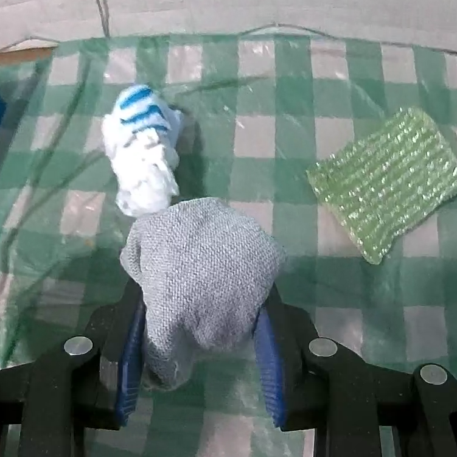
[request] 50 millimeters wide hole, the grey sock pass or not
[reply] yes
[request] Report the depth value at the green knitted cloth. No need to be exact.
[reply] 226 millimeters or so.
